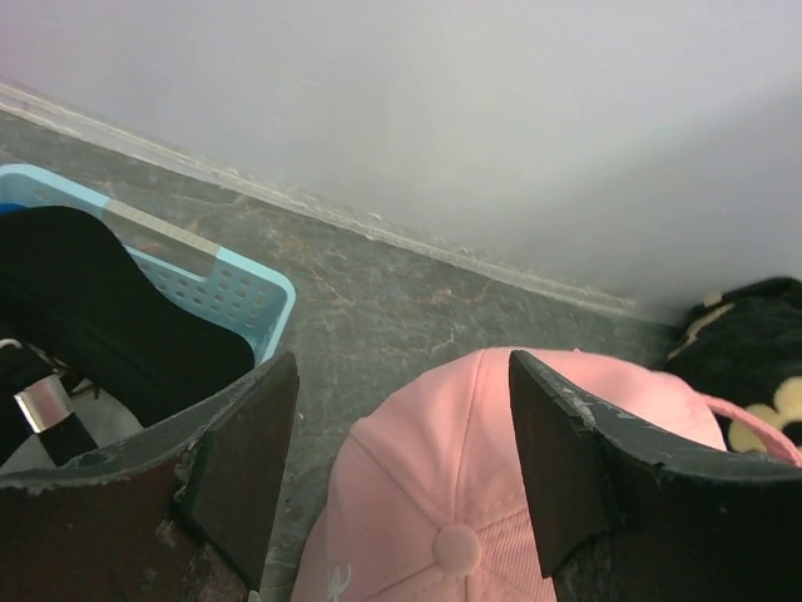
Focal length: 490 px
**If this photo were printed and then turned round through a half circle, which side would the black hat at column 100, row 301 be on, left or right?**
right

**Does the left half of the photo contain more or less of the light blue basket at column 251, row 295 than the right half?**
more

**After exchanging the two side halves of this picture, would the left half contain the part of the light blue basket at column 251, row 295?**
no

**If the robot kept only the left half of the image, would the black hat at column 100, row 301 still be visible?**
yes

